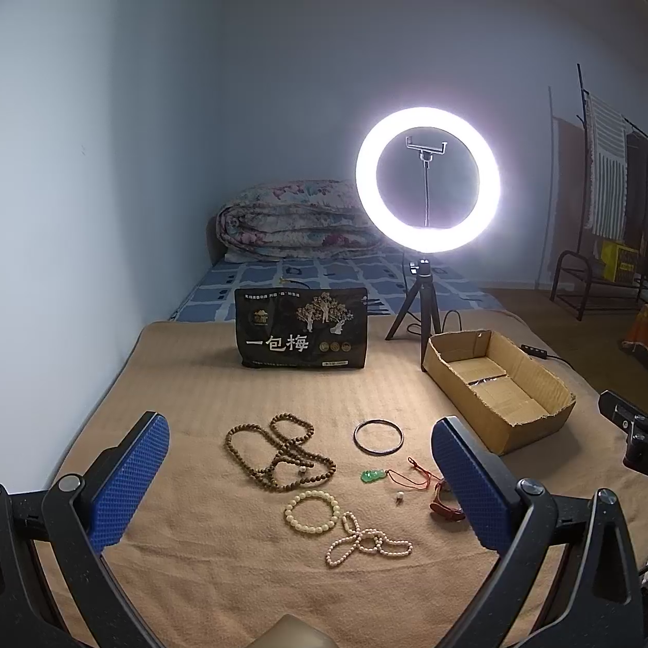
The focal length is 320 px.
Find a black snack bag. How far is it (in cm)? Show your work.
Location: (283, 328)
Endpoints: (236, 327), (366, 327)
Size in the image = 366 − 236 = 130 px
Actual size ≈ 23.5 cm
Distance from the camera = focal length × actual size / size in the image = 320 × 23.5 / 130 = 57.8 cm
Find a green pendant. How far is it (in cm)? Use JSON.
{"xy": [372, 475], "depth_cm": 35.8}
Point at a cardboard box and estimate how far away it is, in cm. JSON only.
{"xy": [507, 395], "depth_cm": 45.9}
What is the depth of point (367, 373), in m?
0.564
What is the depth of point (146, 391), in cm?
51.7
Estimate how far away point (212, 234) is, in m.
1.302
